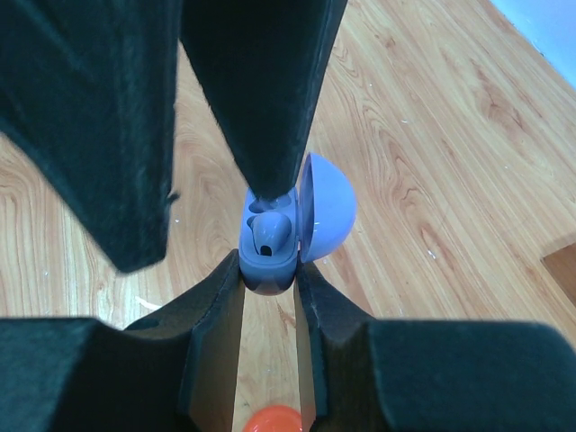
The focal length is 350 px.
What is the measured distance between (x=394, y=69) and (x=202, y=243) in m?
0.34

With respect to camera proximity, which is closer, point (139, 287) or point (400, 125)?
point (139, 287)

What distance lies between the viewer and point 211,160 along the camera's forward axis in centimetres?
33.4

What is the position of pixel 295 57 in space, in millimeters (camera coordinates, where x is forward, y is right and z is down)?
(91, 3, -41)

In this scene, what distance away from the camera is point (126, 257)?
0.07 m

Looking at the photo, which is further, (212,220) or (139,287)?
(212,220)

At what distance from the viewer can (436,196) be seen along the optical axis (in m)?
0.36

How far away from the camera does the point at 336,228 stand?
4.25 inches

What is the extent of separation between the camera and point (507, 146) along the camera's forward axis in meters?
0.41

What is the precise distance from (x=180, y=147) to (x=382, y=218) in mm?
205

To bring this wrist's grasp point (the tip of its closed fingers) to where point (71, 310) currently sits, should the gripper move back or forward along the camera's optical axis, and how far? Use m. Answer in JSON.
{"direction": "forward", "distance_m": 0.102}

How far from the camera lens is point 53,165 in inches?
2.52

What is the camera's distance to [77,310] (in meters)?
0.25

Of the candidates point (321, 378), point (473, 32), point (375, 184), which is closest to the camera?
point (321, 378)

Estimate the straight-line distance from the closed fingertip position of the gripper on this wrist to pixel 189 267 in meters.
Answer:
0.15

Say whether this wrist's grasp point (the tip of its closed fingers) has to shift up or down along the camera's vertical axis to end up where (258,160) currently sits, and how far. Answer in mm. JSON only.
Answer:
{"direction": "up", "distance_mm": 36}

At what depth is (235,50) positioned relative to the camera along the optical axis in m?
0.10

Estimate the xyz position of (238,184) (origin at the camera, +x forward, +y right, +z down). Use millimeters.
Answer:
(326, -44, -27)

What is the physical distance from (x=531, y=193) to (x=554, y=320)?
140mm

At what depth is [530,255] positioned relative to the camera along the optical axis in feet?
1.11

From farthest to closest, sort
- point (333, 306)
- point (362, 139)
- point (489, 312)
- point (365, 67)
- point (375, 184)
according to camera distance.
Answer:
point (365, 67) → point (362, 139) → point (375, 184) → point (489, 312) → point (333, 306)

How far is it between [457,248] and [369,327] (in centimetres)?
33.3

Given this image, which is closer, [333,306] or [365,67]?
[333,306]

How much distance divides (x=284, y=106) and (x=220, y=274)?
0.06 m

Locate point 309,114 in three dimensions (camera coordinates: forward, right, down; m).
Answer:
(0.097, 0.007, -0.027)

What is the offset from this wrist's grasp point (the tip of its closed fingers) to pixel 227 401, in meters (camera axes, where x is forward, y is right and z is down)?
(-0.048, -0.010, 0.035)

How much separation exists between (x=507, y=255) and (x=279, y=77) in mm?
332
